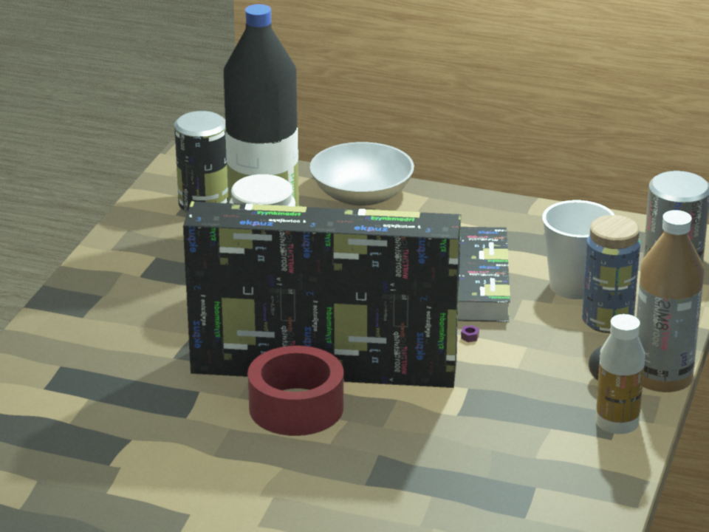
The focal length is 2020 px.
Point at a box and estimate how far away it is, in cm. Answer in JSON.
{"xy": [324, 289], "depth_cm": 220.9}
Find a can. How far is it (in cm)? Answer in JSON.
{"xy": [201, 159], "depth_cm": 254.7}
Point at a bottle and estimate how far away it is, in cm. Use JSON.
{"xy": [620, 377], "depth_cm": 214.8}
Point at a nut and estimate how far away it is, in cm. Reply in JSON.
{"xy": [470, 333], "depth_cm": 233.8}
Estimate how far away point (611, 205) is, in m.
2.922
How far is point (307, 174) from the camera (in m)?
2.693
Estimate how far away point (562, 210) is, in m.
2.434
